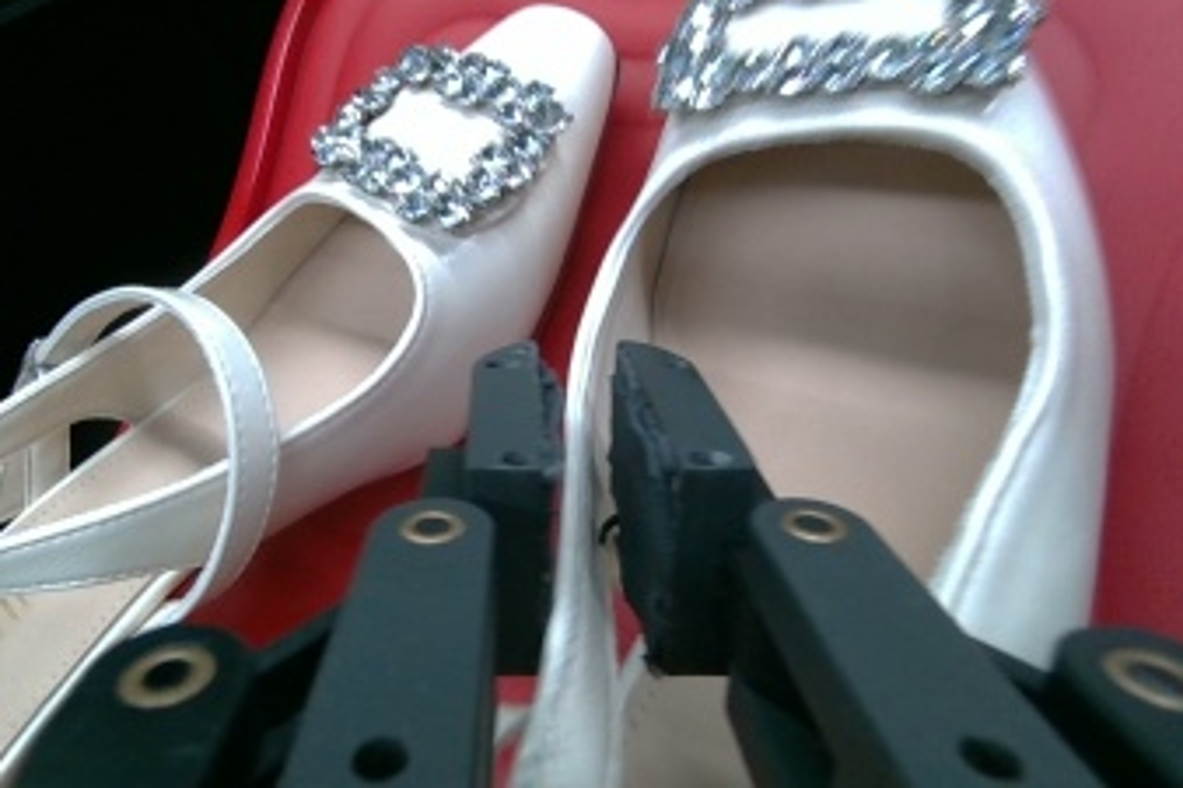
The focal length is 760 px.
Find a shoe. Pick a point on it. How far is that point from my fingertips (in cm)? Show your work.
Where the fingertips would meet: pixel (576, 411), depth ≈ 11.2 cm
Shoe: pixel (386, 274), depth ≈ 18.9 cm
Ahead = object depth - fingertip depth = 18.9 - 11.2 = 7.7 cm
Right of the fingertips ≈ -4.1 cm
Down from the fingertips ≈ -2.9 cm
Straight-line distance = √(ahead² + right² + down²) = √(7.7² + (-4.1)² + (-2.9)²) = 9.2 cm
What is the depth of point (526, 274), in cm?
16.2
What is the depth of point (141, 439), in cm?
18.3
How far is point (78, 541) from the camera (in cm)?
13.1
